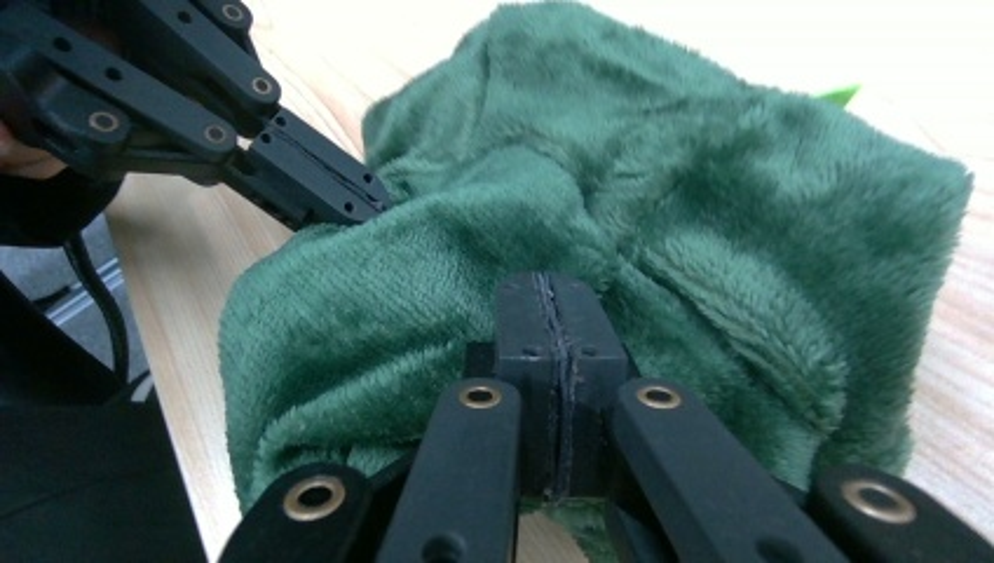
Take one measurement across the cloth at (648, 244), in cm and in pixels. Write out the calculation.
Physical size ~ 13.3 cm
Endpoints: (264, 261), (957, 232)
Apparent size = sqrt((957 - 264)**2 + (261 - 232)**2) = 694 px
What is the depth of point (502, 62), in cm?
15.6
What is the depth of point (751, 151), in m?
0.110
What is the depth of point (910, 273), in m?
0.097
